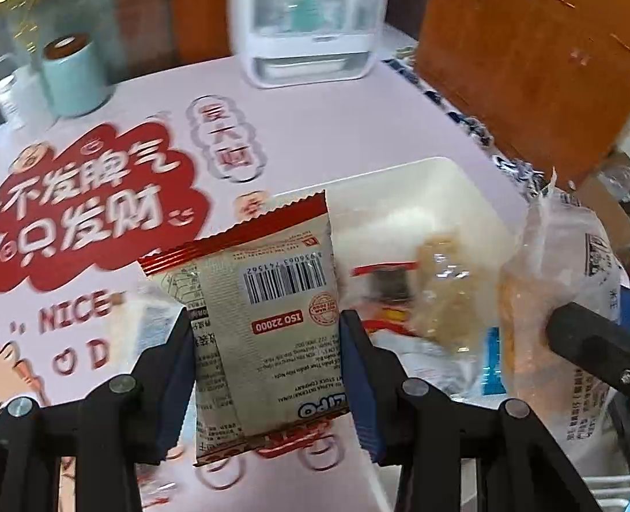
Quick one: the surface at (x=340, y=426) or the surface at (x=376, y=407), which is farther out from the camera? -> From the camera's viewpoint, the farther of the surface at (x=376, y=407) and the surface at (x=340, y=426) is the surface at (x=340, y=426).
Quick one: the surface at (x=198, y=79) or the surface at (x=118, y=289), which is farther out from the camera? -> From the camera's viewpoint, the farther of the surface at (x=118, y=289) and the surface at (x=198, y=79) is the surface at (x=198, y=79).
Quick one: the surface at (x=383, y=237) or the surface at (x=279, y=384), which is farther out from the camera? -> From the camera's viewpoint, the farther of the surface at (x=279, y=384) and the surface at (x=383, y=237) is the surface at (x=383, y=237).
